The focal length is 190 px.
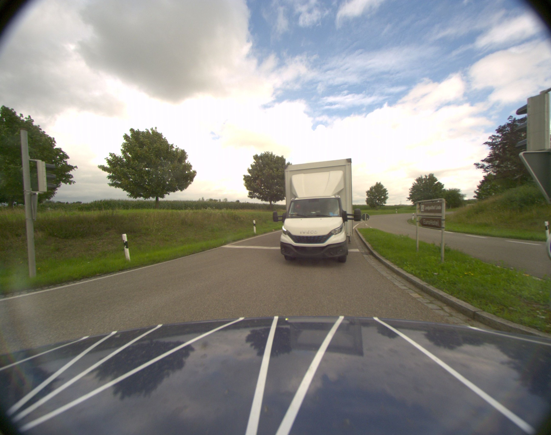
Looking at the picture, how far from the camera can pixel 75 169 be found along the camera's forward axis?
12943mm

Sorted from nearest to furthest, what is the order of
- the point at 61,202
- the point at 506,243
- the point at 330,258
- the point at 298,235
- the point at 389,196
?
the point at 330,258, the point at 298,235, the point at 506,243, the point at 61,202, the point at 389,196

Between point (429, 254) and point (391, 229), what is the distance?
1190cm

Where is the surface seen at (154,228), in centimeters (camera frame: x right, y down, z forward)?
(-695, 52, 1104)

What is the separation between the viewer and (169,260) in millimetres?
7332

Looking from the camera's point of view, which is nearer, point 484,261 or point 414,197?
point 484,261

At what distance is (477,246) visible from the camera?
30.1 feet

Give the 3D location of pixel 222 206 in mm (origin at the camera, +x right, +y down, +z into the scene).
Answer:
(-11119, -2650, 39375)

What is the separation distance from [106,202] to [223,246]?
27.8 metres

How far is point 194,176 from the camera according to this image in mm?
23214

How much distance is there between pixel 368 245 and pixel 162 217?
12172mm

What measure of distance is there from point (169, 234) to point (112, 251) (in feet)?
10.2

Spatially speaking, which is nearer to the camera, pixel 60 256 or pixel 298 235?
pixel 298 235

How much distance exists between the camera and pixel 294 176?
27.0ft

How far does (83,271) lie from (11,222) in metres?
6.03

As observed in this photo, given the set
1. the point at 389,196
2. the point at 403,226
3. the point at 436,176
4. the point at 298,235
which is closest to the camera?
the point at 298,235

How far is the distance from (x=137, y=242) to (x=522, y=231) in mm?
25531

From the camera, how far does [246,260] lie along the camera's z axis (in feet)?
23.6

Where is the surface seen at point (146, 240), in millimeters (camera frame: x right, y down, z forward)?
(-6762, 1103, 10100)

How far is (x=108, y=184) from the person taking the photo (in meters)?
19.8

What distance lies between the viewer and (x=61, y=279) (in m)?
5.16

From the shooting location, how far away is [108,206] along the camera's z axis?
88.5 ft

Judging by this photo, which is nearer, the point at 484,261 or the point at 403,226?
the point at 484,261
